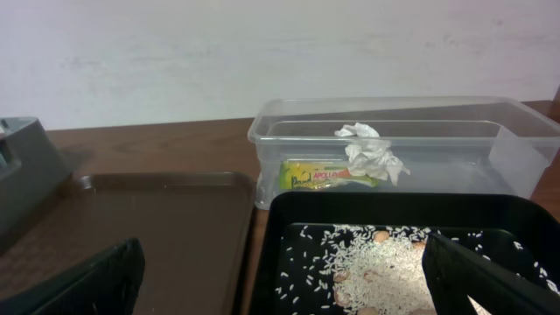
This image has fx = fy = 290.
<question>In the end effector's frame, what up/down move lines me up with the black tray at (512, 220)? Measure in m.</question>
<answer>Move 0.113 m down.</answer>
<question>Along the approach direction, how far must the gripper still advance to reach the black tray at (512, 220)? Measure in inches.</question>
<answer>The black tray at (512, 220) is 6.8 in ahead.</answer>
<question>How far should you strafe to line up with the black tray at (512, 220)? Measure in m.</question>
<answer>Approximately 0.246 m right.</answer>
